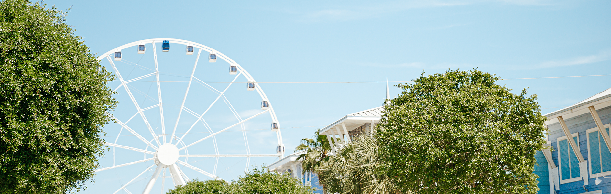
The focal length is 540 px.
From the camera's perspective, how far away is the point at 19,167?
1184 cm

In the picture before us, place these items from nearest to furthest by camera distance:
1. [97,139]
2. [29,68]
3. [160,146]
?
[29,68] → [97,139] → [160,146]

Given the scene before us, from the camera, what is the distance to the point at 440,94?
871 inches

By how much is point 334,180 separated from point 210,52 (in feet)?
76.3

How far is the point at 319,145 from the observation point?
32378 mm

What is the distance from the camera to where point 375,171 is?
22.9 m

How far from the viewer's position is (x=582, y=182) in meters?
23.3

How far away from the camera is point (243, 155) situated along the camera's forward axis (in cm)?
4480

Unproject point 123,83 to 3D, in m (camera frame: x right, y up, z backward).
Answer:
(-14.43, 1.04, -42.42)

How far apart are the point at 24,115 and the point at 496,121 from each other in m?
16.1

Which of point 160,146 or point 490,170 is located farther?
point 160,146

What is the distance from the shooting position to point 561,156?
2477 centimetres

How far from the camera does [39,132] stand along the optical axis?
1179 cm

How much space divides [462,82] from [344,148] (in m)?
6.96

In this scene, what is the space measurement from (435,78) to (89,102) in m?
14.6

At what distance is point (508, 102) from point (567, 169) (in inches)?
241

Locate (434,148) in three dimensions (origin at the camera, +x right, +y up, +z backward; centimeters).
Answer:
(479, -193, -1989)

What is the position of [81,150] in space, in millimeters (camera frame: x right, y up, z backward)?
(-5608, -1335, -13427)

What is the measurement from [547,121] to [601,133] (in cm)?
398

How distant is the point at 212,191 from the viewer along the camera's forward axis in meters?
37.2

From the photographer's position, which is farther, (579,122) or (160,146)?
(160,146)

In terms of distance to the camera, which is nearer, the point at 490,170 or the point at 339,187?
the point at 490,170

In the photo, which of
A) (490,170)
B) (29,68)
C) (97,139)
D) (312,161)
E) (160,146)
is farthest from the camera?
(160,146)
